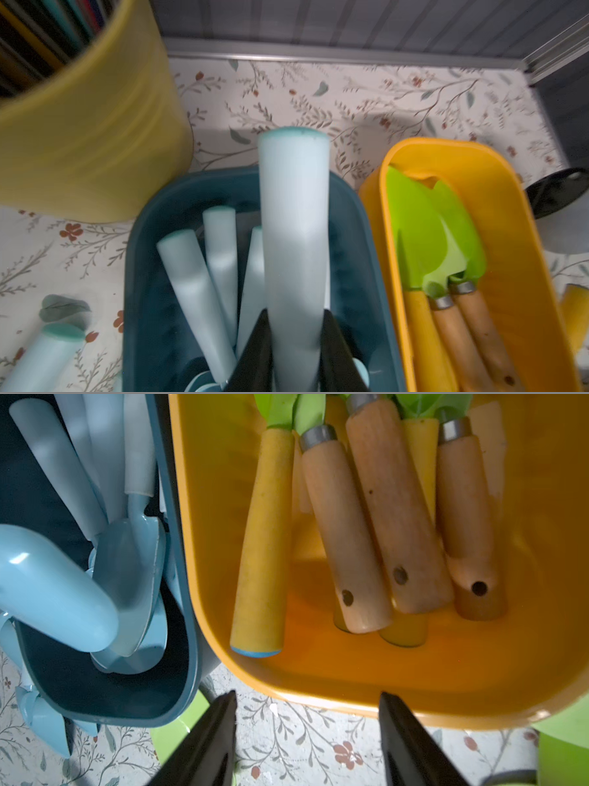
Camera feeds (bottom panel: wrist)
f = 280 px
side offset the yellow box at (574,608): right 9 cm
